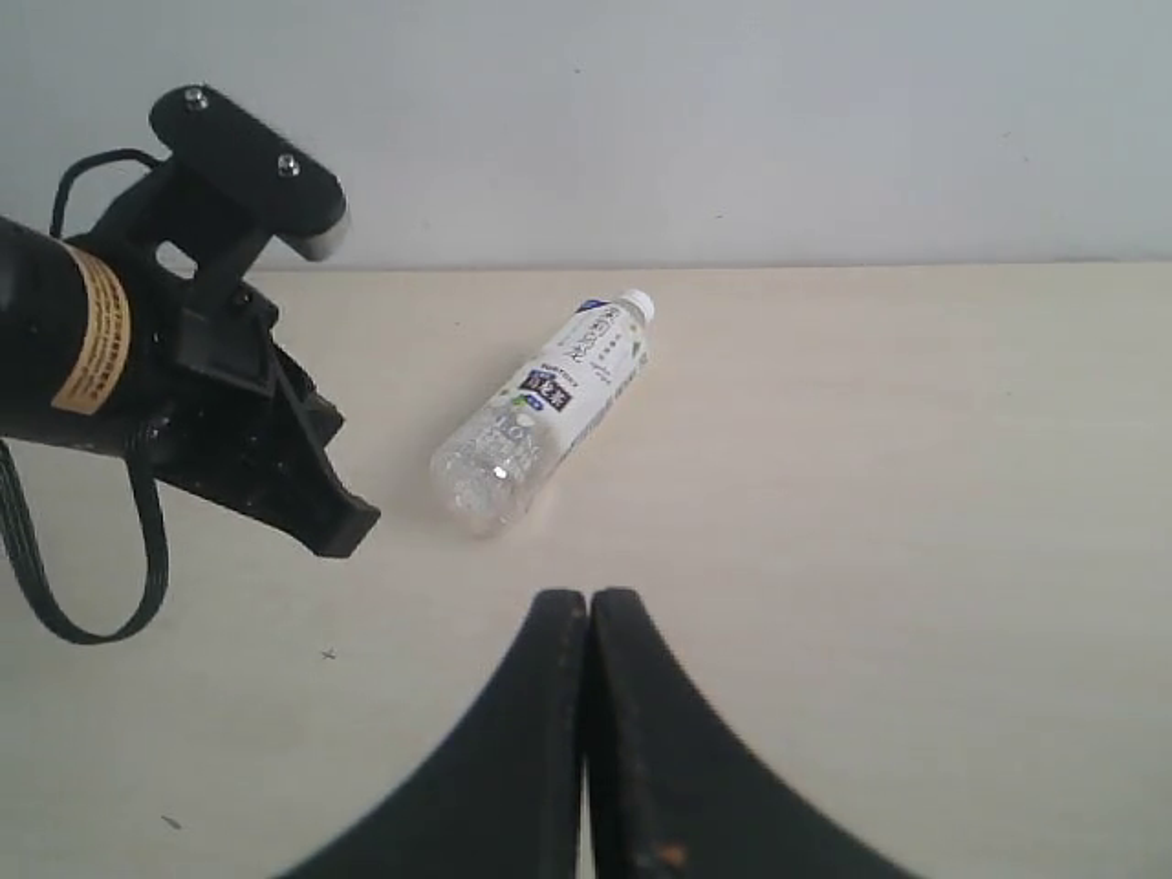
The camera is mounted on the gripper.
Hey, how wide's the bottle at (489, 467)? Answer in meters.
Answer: approximately 0.058 m
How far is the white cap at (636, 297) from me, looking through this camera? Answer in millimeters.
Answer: approximately 617 mm
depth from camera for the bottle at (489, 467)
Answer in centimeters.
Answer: approximately 51.0 cm
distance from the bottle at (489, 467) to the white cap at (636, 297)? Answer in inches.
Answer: approximately 7.0 in
